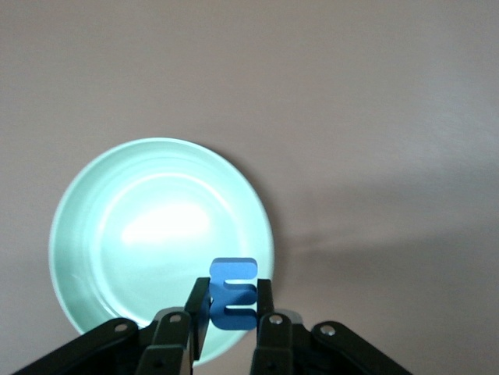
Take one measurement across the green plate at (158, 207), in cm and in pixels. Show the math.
True size: about 19.4 cm
Opposite edges: (50, 267), (252, 189)
Size in the image = sqrt((252 - 50)^2 + (267 - 189)^2) = 217 px
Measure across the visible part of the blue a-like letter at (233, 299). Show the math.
True size: about 3.5 cm
Opposite edges: (233, 258), (233, 329)
Size in the image = 329 - 258 = 71 px
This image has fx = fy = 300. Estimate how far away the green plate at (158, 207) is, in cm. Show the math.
Depth = focal length * true size / size in the image = 300 * 19.4 / 217 = 26.8 cm
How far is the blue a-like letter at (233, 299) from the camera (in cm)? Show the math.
Depth = focal length * true size / size in the image = 300 * 3.5 / 71 = 14.8 cm
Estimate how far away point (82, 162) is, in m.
0.298
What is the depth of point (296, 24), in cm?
28.1
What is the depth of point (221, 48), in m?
0.288
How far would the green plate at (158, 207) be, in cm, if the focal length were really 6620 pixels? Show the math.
Depth = focal length * true size / size in the image = 6620 * 19.4 / 217 = 591.8 cm
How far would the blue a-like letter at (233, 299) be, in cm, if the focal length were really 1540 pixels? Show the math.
Depth = focal length * true size / size in the image = 1540 * 3.5 / 71 = 75.9 cm
